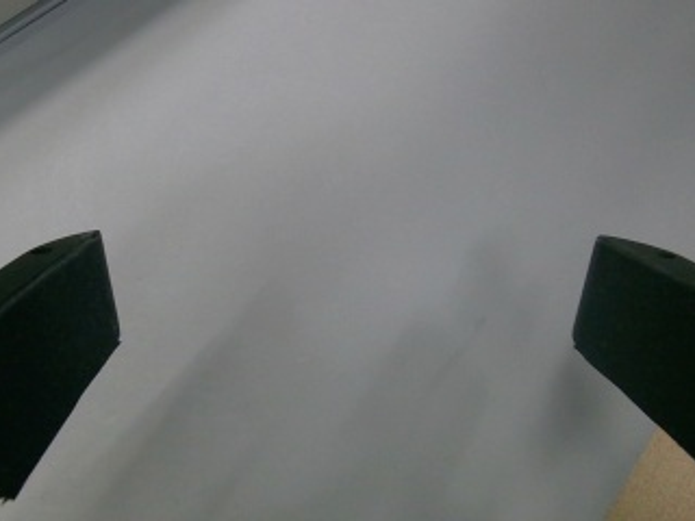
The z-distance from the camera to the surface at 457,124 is 15.6 cm.
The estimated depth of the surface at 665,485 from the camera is 10.9 cm.
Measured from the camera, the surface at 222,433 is 11.3 cm away.
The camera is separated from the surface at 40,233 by 13.8 cm.
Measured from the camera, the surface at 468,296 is 13.0 cm away.
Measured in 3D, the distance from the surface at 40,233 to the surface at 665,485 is 17.7 cm.
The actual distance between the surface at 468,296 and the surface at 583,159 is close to 6.1 cm.
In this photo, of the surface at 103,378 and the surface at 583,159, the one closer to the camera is the surface at 103,378.
